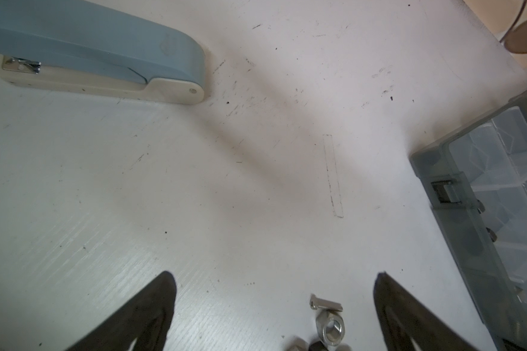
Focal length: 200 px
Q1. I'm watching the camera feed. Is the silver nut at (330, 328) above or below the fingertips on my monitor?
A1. below

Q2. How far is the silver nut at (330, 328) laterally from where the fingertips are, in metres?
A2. right: 0.054 m

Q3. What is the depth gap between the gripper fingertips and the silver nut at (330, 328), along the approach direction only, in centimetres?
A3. about 4.6 cm

